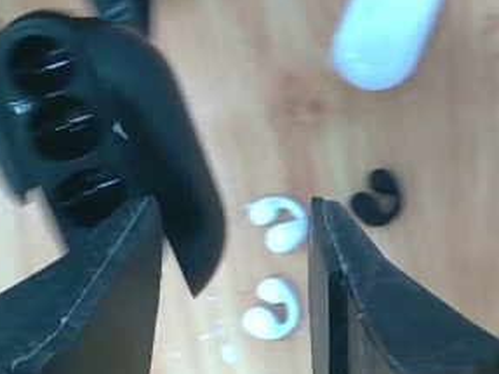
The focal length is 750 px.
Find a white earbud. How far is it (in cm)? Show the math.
Pixel: (261, 322)
Edge pixels: (262, 338), (288, 283)
Apparent size = √((288 − 262)² + (338 − 283)²) = 61 px
Real size ≈ 2.8 cm
Depth = focal length × real size ÷ apparent size = 750 × 2.8 ÷ 61 = 34.4 cm
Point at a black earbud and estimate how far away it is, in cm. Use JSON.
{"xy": [379, 180], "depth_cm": 34.9}
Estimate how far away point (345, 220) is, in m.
0.124
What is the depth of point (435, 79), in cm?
35.9
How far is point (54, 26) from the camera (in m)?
0.154
